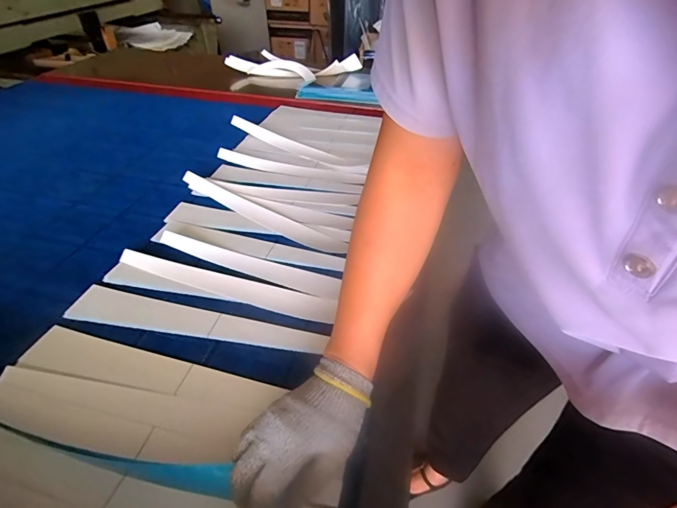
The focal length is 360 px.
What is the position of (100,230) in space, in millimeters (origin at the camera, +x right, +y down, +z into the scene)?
(-413, -41, 627)

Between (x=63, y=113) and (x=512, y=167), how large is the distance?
4.128ft

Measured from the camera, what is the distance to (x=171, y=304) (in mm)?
499

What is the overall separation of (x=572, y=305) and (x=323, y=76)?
116.3 cm

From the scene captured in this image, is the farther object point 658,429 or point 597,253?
point 658,429

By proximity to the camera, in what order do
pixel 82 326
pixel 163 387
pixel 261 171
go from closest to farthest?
pixel 163 387
pixel 82 326
pixel 261 171

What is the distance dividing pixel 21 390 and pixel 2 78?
2.40 meters

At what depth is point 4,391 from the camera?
410mm

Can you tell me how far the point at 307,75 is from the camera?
1244 mm

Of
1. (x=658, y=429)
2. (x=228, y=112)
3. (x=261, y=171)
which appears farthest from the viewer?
(x=228, y=112)

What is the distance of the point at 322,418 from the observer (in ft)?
1.02

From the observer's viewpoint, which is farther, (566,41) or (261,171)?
(261,171)

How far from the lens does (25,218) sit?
2.160ft

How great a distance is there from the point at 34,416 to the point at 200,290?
21.7 cm

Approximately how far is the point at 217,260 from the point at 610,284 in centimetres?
49.8

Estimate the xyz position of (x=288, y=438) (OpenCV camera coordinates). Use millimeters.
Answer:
(-41, 150, 298)

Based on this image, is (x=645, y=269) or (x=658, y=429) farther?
(x=658, y=429)

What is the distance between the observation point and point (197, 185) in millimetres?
684

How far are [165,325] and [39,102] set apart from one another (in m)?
1.04

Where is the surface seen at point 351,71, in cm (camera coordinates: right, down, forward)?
(4.6, -63.7, 124.0)

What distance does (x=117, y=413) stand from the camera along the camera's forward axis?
0.40 m

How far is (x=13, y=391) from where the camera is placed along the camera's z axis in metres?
0.41

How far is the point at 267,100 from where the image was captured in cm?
106.4
